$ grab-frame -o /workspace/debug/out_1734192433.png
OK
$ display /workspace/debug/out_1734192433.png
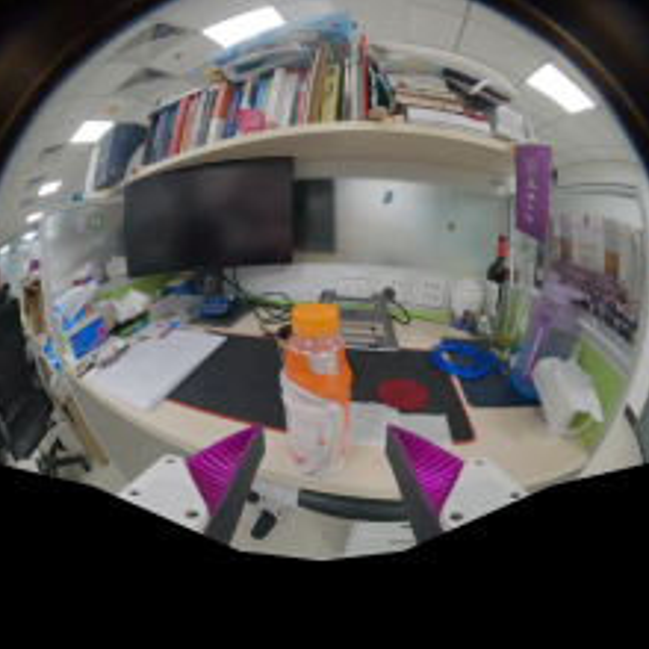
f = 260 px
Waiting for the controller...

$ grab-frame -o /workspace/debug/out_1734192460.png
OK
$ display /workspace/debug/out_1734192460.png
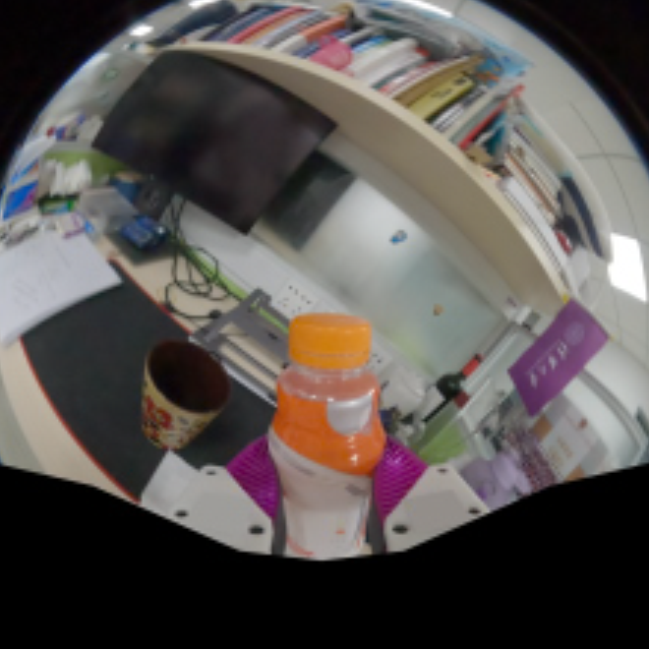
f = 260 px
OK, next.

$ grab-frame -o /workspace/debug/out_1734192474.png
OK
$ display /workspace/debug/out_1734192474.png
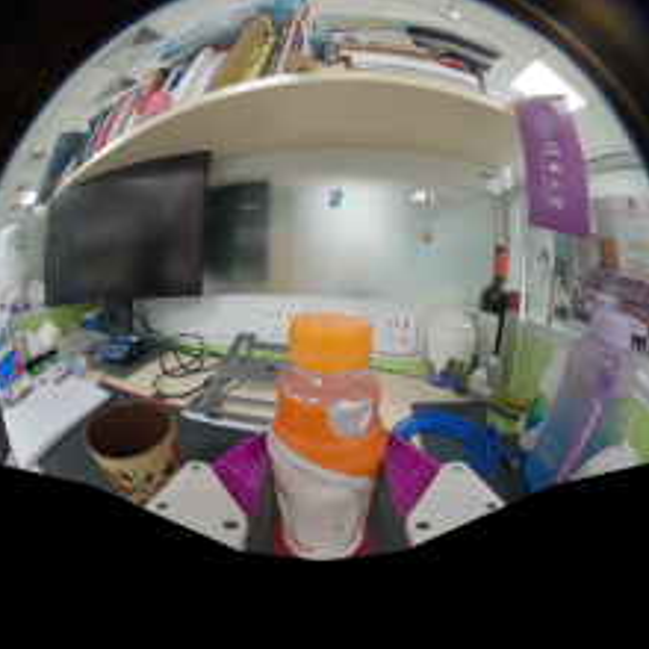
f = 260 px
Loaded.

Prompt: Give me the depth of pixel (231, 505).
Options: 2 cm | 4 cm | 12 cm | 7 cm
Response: 7 cm

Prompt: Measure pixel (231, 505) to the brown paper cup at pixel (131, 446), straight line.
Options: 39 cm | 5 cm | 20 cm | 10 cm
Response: 20 cm

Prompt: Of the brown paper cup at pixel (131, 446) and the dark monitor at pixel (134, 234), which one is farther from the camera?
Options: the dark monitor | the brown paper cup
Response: the dark monitor

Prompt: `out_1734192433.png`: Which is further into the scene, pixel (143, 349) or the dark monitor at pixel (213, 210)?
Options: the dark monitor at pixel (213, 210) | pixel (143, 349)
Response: the dark monitor at pixel (213, 210)

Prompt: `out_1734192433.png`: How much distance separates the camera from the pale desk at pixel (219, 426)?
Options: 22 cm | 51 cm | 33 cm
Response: 33 cm

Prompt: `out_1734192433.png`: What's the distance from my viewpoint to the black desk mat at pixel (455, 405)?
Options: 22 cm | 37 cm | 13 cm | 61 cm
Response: 37 cm

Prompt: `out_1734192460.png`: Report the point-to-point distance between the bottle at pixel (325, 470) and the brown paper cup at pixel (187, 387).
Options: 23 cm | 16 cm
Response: 23 cm

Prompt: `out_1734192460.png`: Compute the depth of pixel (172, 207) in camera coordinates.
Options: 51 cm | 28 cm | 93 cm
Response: 51 cm

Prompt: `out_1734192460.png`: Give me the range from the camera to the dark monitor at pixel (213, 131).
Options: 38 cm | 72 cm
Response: 38 cm

